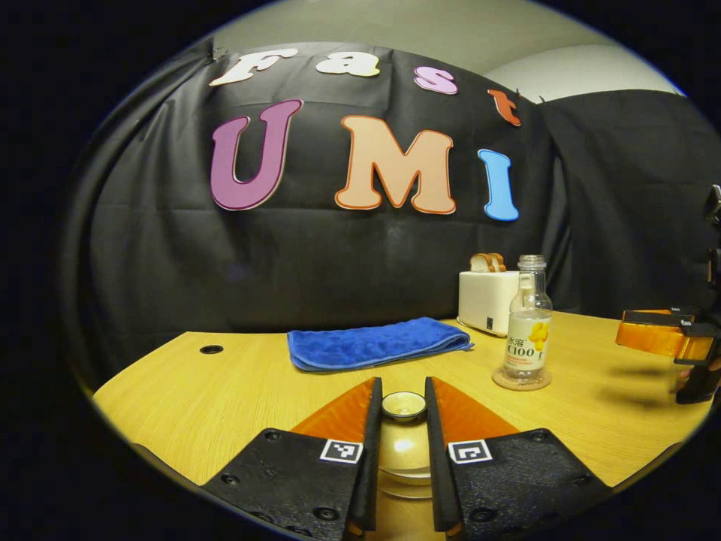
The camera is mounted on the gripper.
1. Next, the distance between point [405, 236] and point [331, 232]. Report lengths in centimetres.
It's about 19.3 cm.
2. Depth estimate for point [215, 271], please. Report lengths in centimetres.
52.3 cm from the camera.
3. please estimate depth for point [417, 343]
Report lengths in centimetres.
It's 40.3 cm away.
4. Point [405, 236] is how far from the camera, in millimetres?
Approximately 616 mm.
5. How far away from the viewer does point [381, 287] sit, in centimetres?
Looks like 60.8 cm.
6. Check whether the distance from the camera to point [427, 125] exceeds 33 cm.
Yes.
